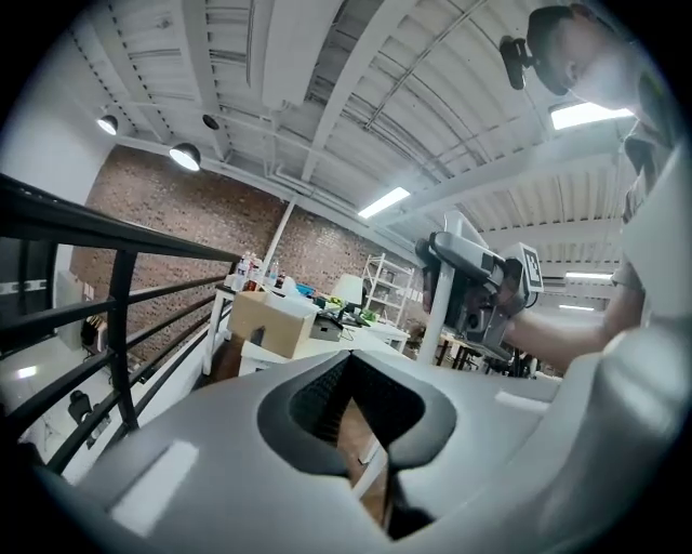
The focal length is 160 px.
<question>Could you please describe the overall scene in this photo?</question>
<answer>This is a wide, fisheye view of an indoor workspace with a white beamed ceiling, bright lights and a brick wall. A black railing runs along the left, and cluttered white tables stand in the middle with a cardboard box near the front. On the right, a person wearing a cap is partly visible near a handheld device, and the gripper fills the bottom of the view.</answer>
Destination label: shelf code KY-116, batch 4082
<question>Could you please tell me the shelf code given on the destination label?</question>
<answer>The shelf code is KY-116.</answer>
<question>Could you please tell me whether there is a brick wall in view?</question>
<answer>Yes, there is.</answer>
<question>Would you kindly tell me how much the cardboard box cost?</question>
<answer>Sorry, I can't tell its price from the photo.</answer>
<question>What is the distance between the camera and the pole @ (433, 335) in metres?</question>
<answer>approximately 0.18 meters</answer>
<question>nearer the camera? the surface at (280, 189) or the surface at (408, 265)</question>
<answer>the surface at (280, 189)</answer>
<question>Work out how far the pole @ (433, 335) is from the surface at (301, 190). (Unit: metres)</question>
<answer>approximately 3.46 meters</answer>
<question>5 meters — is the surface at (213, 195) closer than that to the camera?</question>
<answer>yes</answer>
